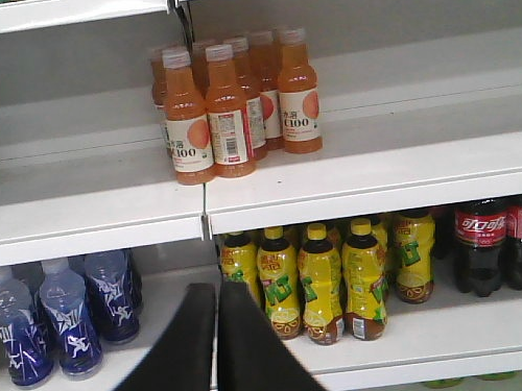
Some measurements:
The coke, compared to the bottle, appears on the right side in the image.
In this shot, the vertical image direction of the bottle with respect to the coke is up.
